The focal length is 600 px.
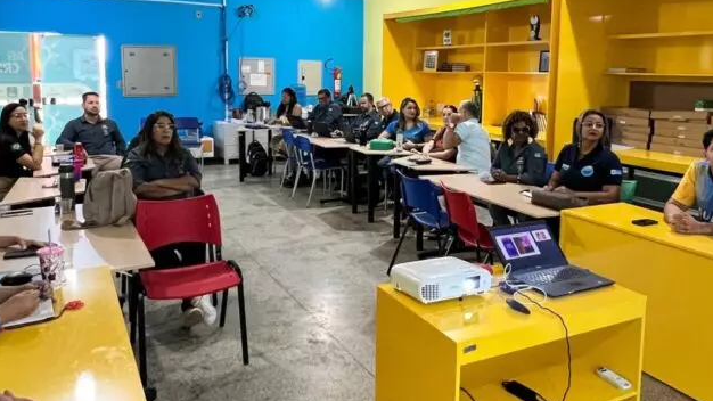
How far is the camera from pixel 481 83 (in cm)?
771

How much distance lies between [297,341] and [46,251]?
1.65m

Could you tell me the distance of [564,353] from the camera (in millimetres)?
2433

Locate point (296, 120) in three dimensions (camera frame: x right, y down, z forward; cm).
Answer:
(-82, -115, 836)

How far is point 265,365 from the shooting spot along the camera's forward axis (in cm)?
327

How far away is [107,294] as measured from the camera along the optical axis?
225 centimetres

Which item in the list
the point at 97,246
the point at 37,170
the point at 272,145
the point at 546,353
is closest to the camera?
the point at 546,353

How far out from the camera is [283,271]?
15.3 feet

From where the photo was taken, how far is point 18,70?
863 centimetres

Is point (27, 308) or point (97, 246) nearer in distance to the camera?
point (27, 308)

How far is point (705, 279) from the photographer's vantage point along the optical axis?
2630 millimetres

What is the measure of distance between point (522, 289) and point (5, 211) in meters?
3.13

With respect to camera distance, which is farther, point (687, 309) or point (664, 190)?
point (664, 190)

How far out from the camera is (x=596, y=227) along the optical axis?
3148mm

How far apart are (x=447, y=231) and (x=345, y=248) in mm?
993

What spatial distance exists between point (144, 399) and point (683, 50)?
18.1 feet

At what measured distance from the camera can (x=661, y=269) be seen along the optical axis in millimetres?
2832

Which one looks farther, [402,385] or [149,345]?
[149,345]

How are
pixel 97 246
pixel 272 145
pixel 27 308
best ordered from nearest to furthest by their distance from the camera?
1. pixel 27 308
2. pixel 97 246
3. pixel 272 145

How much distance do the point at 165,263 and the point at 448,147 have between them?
3277 millimetres

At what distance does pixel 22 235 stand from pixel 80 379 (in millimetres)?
1790

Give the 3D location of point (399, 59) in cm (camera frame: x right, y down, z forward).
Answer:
(66, -216, 894)

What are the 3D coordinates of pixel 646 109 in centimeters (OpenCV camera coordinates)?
(277, -87, 555)
